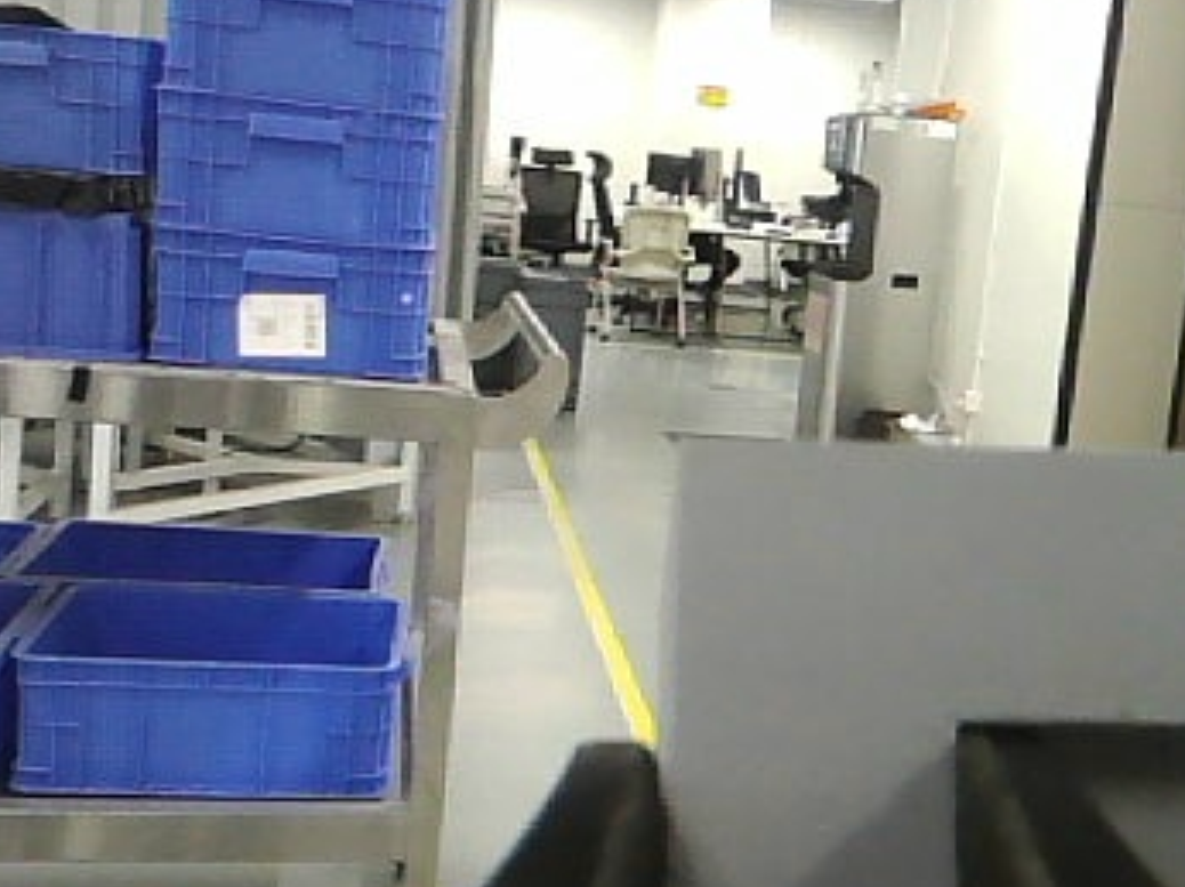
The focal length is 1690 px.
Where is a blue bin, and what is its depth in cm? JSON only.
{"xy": [203, 693], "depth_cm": 190.5}
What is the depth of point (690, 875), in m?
0.112
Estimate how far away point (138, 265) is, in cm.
191.8
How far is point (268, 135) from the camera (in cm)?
190.5
